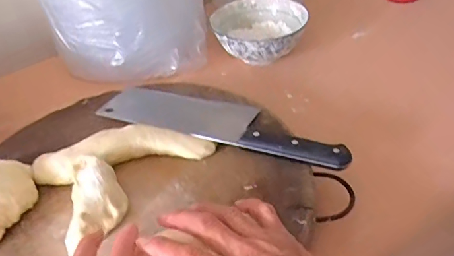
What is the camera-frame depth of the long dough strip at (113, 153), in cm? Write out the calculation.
Edges: (33, 175), (212, 142)
Actual size across the view ≈ 19.1 cm
Size in the image = √((212 - 33)² + (175 - 142)²) = 182 px
Focal length ≈ 440 px
Distance from the camera = focal length × actual size / size in the image = 440 × 19.1 / 182 = 46.2 cm
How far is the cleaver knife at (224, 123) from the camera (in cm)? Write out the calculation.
Edges: (108, 101), (352, 155)
Actual size across the view ≈ 28.4 cm
Size in the image = √((352 - 108)² + (155 - 101)²) = 250 px
Distance from the camera = focal length × actual size / size in the image = 440 × 28.4 / 250 = 50.0 cm
